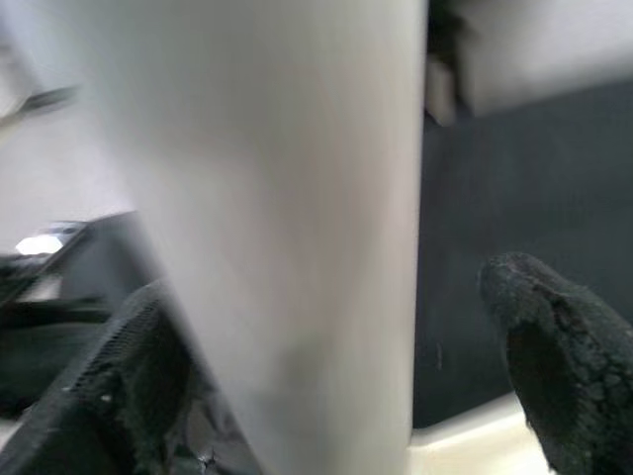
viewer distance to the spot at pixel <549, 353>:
2.7 inches
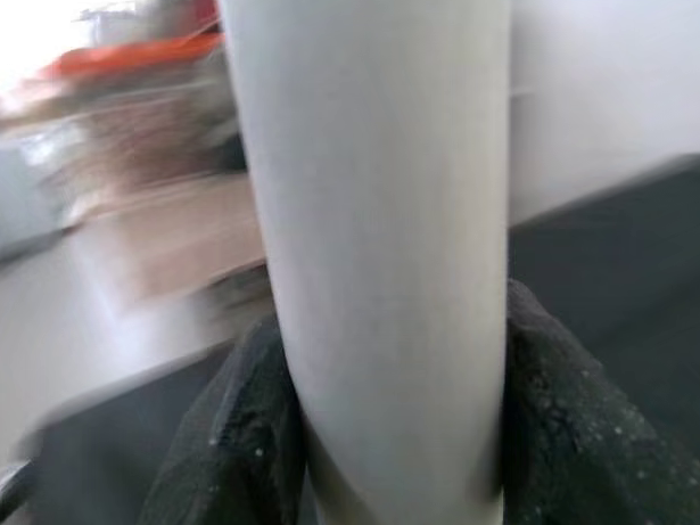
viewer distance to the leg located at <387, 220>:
2.1 inches
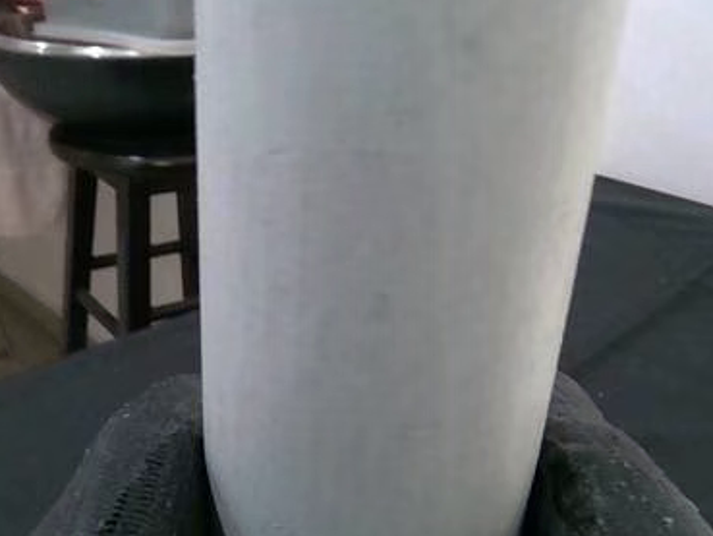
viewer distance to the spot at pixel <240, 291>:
2.4 inches
